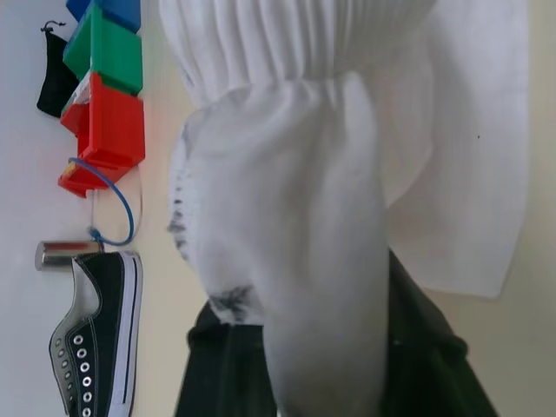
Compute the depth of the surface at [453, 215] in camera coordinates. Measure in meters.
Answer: 0.184 m
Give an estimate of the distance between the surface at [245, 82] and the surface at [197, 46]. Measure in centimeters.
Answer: 1.2 cm
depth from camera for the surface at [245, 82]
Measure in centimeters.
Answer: 6.7 cm
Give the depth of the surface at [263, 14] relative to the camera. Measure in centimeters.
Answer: 6.1 cm
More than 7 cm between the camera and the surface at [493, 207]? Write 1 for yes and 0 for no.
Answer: 1
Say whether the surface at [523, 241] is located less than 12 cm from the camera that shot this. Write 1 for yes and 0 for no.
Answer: 0
